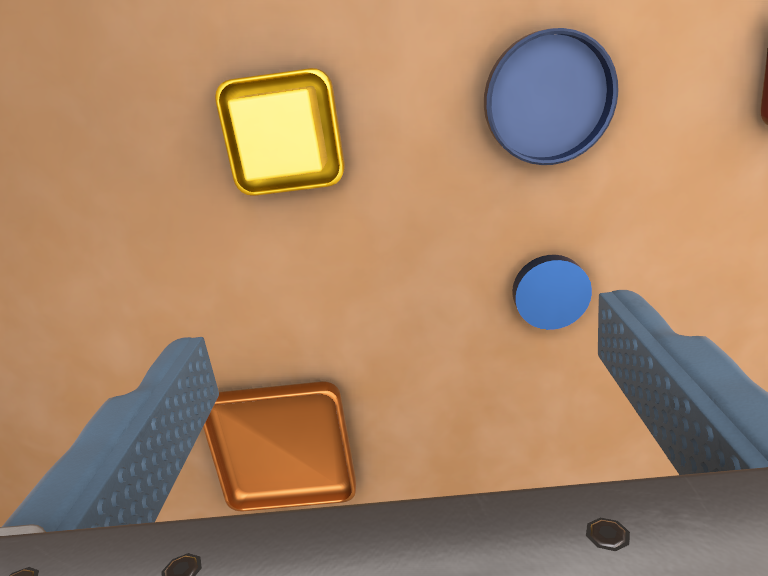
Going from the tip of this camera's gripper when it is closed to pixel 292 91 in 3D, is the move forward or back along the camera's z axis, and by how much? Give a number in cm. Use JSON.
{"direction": "forward", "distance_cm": 10.8}

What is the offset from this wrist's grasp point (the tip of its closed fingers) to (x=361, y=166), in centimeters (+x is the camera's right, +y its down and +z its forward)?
(-1.7, -8.4, 15.2)

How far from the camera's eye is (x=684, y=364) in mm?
117

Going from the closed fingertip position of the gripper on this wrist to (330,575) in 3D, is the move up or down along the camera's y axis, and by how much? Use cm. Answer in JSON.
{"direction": "down", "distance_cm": 1.6}

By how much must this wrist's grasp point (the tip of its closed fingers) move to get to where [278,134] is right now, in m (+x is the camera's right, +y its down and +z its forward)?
(-0.056, -0.091, 0.115)

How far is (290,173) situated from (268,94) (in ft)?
0.13

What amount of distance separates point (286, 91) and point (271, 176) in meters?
0.04

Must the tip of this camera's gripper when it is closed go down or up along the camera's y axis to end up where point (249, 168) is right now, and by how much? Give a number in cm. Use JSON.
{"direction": "up", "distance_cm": 7.6}

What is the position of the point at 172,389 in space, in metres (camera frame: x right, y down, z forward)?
(-0.052, 0.025, 0.139)

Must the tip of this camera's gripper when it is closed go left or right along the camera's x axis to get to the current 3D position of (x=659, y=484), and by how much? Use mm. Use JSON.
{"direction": "right", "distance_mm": 30}

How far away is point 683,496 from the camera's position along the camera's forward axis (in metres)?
0.07

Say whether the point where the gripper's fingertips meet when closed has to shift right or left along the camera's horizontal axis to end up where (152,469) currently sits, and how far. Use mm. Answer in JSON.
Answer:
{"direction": "left", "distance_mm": 56}

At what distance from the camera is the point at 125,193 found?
1.059ft

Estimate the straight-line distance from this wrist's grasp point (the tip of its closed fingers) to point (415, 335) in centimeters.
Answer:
19.2

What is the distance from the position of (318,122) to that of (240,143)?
0.04m

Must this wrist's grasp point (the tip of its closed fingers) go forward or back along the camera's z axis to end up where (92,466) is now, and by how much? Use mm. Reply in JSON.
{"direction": "back", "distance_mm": 53}

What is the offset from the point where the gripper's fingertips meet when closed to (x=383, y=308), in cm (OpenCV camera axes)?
(-0.5, -0.4, 18.5)

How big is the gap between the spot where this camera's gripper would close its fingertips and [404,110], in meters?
0.18

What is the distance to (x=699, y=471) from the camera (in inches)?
4.16

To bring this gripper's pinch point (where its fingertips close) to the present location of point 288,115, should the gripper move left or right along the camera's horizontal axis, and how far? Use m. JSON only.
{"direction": "left", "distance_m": 0.051}
